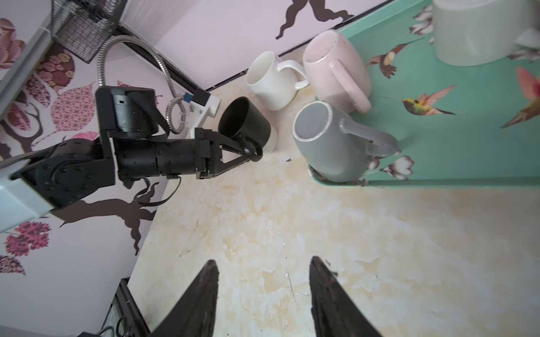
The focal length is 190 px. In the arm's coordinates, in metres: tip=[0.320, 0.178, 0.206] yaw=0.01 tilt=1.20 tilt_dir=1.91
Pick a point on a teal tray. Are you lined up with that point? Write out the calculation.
Teal tray: pixel (460, 150)
Going straight down, the gripper lands at: (367, 285)
Error right in the picture ≈ 0.132 m
Error up in the picture ≈ 0.110 m
Picture right, in the arm's axes = (cos(yaw), sin(yaw)) = (cos(0.01), sin(0.01)) = (1.000, 0.010)
Picture up, in the arm's axes = (-sin(yaw), cos(yaw)) = (-0.010, 1.000)
Move = error right × picture right + error up × picture up = 0.132 × (1.000, 0.010) + 0.110 × (-0.010, 1.000) = (0.131, 0.111) m
Goal = tip + move = (0.320, 0.178) + (0.131, 0.111) = (0.451, 0.289) m
Distance to move = √(0.131² + 0.111²) = 0.172 m
Lined up (within 0.02 m)? 0.172 ≥ 0.02, so no
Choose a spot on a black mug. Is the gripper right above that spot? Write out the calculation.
Black mug: pixel (244, 125)
Going straight down, the gripper lands at: (367, 285)
Error right in the picture ≈ -0.108 m
Error up in the picture ≈ 0.228 m
Picture right, in the arm's axes = (cos(yaw), sin(yaw)) = (cos(0.01), sin(0.01)) = (1.000, 0.010)
Picture up, in the arm's axes = (-sin(yaw), cos(yaw)) = (-0.010, 1.000)
Move = error right × picture right + error up × picture up = -0.108 × (1.000, 0.010) + 0.228 × (-0.010, 1.000) = (-0.110, 0.227) m
Goal = tip + move = (0.320, 0.178) + (-0.110, 0.227) = (0.210, 0.405) m
Distance to move = √((-0.110)² + 0.227²) = 0.252 m
Lined up (within 0.02 m)? 0.252 ≥ 0.02, so no
